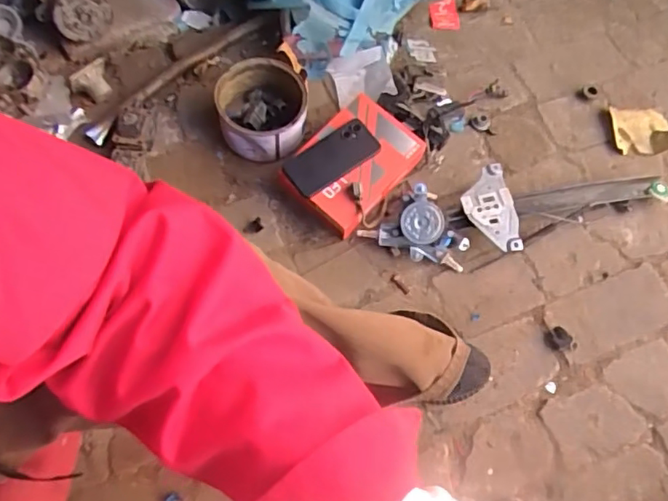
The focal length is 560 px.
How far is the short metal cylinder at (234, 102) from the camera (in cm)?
97.6
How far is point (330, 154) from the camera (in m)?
0.94
